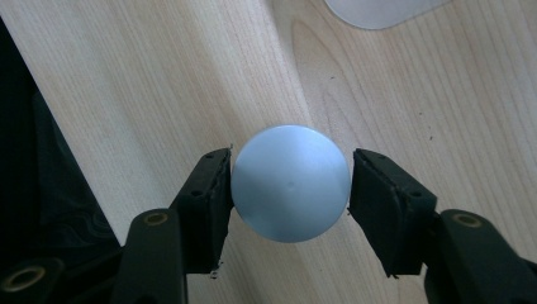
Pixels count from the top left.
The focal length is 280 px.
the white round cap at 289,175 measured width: 1.5 inches
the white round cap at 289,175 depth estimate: 3.3 inches
